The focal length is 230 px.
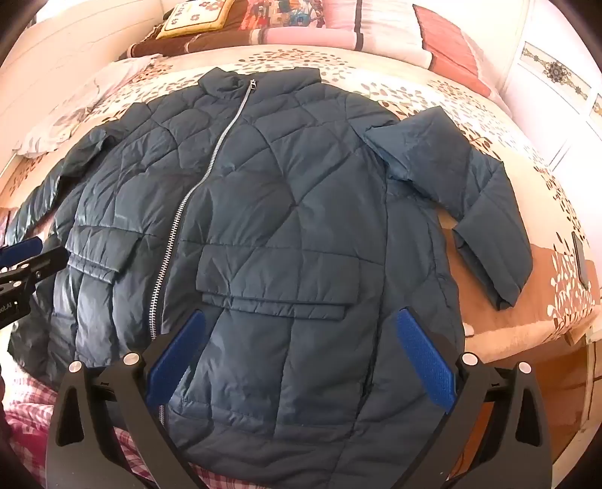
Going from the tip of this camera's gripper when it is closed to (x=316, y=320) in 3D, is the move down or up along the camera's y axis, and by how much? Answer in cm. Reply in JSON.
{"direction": "down", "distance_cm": 2.3}

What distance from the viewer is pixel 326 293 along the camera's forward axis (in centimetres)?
18.7

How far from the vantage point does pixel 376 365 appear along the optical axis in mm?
167

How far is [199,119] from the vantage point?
318 millimetres

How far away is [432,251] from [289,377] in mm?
181

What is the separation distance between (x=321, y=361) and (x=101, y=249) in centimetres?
24.2

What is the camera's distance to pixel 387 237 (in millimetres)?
218

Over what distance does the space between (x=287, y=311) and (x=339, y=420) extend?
0.103m

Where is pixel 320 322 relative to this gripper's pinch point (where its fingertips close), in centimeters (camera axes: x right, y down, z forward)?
(1.6, 2.5, 5.2)

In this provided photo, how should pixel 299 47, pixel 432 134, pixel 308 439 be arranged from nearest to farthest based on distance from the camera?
pixel 308 439, pixel 432 134, pixel 299 47

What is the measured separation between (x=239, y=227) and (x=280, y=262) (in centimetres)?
5.3

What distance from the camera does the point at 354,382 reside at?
160 mm

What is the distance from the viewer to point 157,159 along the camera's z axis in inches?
10.63

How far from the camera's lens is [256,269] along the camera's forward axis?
0.650 ft

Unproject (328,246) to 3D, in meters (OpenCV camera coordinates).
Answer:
(0.027, 0.000, 0.206)

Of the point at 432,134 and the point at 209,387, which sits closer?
the point at 209,387

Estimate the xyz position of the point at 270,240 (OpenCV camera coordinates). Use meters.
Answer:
(-0.025, -0.005, 0.209)

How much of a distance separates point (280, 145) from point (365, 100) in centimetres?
21.5

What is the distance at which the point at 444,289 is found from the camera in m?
0.189

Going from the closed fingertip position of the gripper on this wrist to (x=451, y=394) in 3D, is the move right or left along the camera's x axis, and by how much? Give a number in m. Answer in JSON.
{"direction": "right", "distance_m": 0.048}

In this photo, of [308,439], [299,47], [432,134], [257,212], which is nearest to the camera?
[308,439]

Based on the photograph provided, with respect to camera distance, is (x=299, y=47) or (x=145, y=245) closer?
(x=145, y=245)

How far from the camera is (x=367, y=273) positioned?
0.198 metres

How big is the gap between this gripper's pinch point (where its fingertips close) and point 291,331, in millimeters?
60

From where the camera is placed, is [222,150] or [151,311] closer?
[151,311]

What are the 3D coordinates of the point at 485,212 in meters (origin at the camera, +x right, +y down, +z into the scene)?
(0.233, -0.042, 0.218)

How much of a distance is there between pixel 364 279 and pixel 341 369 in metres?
0.079
